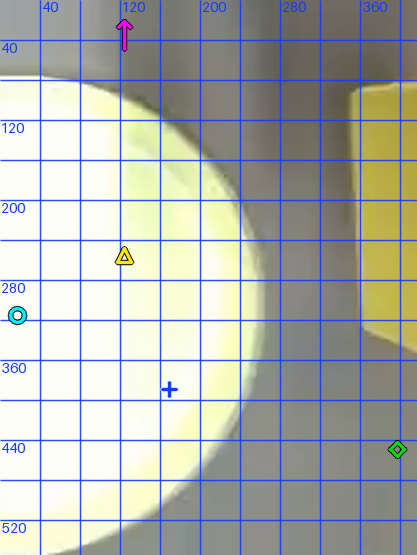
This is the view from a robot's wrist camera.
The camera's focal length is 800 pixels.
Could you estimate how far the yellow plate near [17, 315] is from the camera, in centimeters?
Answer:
33
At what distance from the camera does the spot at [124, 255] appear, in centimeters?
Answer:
33
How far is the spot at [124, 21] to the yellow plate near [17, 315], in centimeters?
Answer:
12
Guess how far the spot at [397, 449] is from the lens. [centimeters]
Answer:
37
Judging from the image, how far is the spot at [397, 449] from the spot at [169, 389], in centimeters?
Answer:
11
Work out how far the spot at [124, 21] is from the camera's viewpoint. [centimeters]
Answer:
32
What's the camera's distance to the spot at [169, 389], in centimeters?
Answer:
34
